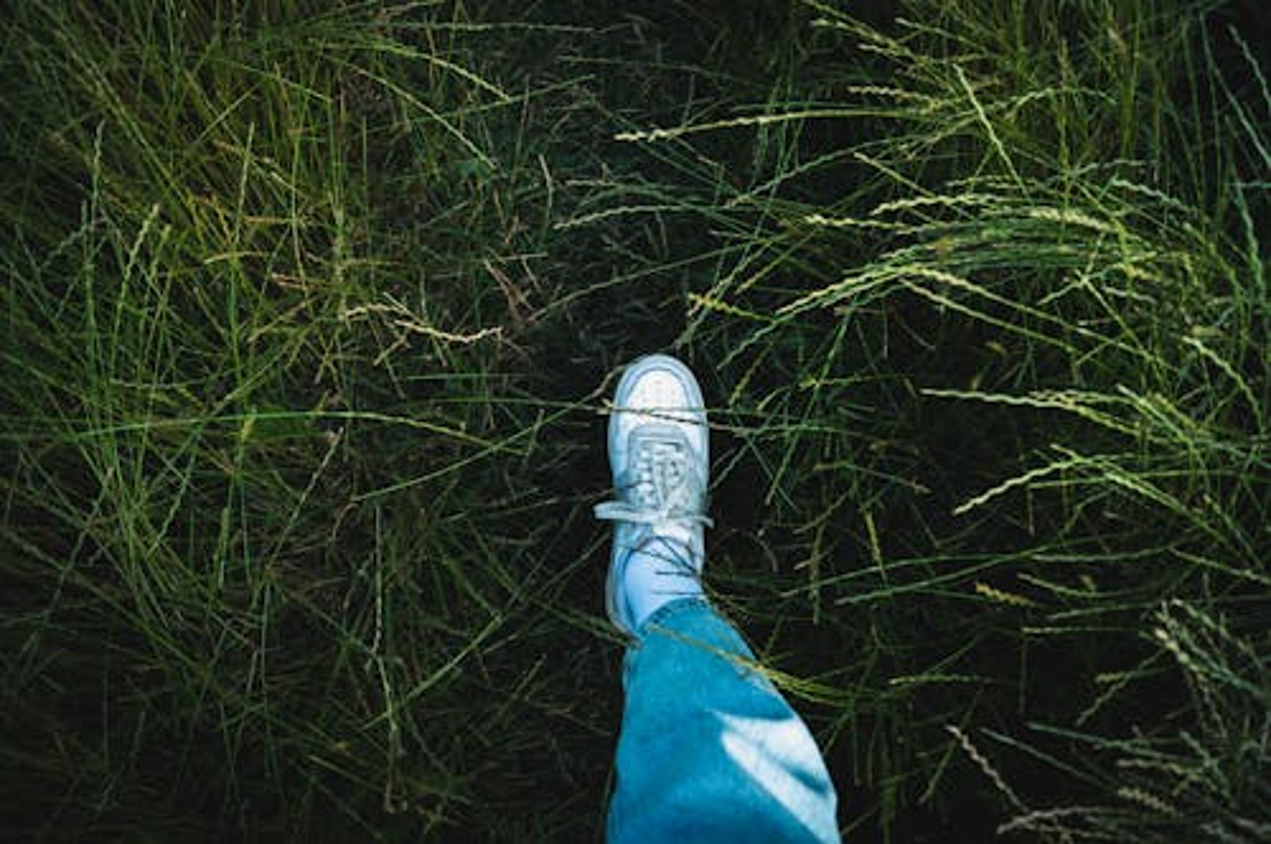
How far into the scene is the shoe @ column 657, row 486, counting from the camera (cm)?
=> 131.9 cm
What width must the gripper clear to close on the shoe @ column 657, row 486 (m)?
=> 0.085 m
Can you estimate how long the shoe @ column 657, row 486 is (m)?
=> 0.260 m
